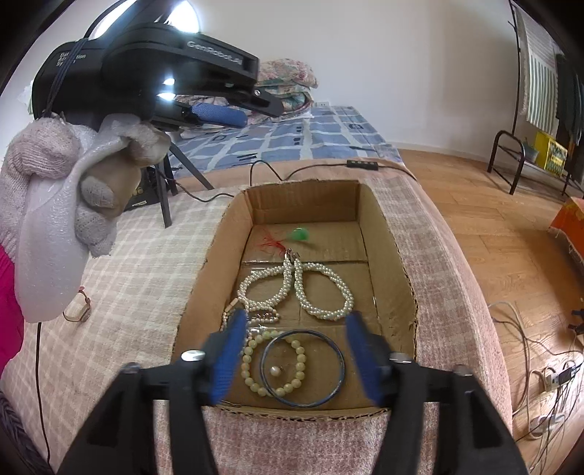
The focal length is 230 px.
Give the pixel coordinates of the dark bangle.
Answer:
(303, 367)

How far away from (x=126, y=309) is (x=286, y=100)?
3.435ft

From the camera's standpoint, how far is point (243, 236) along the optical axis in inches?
11.53

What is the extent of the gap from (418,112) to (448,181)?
1.940ft

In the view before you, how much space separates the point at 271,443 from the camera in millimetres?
135

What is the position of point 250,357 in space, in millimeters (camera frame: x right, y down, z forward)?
(-38, 93, 183)

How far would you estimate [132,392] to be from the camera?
1.93 inches

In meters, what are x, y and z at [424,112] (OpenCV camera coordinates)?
(0.938, -1.012, 1.174)

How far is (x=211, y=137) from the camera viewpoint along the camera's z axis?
35.72 inches

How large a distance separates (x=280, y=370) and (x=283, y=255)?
14.2 cm

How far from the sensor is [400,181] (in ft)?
1.232

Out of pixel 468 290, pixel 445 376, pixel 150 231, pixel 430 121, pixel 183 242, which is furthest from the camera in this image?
pixel 430 121

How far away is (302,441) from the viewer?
0.134 meters

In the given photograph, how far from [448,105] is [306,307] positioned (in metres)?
1.803

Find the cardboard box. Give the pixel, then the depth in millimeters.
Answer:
(392, 251), 191 millimeters

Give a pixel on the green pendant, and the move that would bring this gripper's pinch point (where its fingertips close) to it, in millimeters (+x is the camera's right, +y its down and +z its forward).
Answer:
(299, 234), offset (7, -62, 164)

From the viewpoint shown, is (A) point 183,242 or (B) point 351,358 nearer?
(B) point 351,358

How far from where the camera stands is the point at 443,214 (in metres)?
0.836

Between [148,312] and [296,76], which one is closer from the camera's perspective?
[148,312]

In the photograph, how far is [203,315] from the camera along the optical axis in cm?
18.6

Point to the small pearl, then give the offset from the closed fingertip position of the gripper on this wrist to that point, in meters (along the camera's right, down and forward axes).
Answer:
(274, 371), offset (-0.018, 0.063, 0.042)
